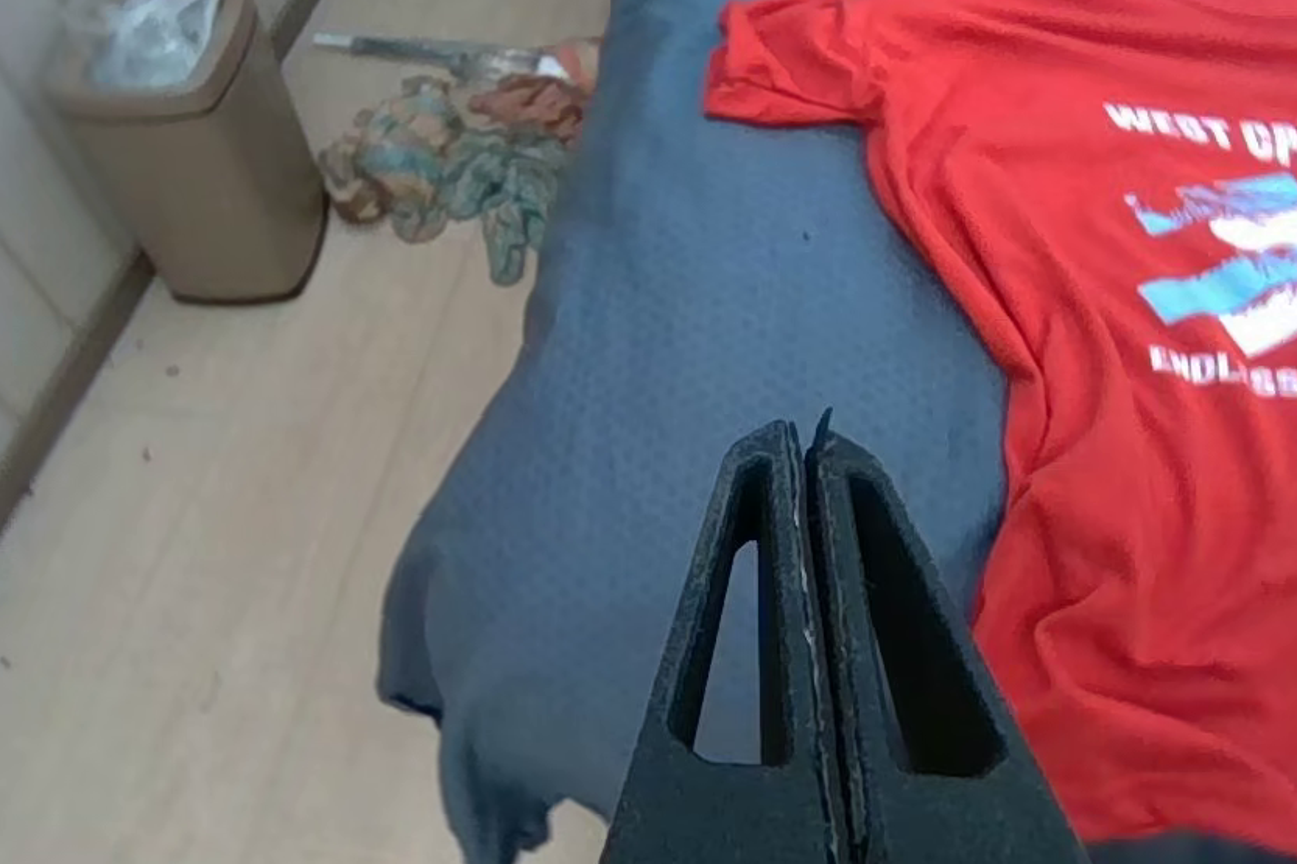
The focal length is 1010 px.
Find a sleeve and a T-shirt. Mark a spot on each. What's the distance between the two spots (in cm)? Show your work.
Sleeve: at (790, 63), depth ≈ 47.2 cm
T-shirt: at (1288, 179), depth ≈ 46.5 cm
Gap in the image plane ≈ 23.8 cm
Depth gap = 47.2 - 46.5 = 0.7 cm
Total distance = √(gap in the image plane² + depth gap²) = √(23.8² + 0.7²) = 23.8 cm
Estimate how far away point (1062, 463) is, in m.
0.366
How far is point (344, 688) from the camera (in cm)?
89.3
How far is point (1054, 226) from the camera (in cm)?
43.9
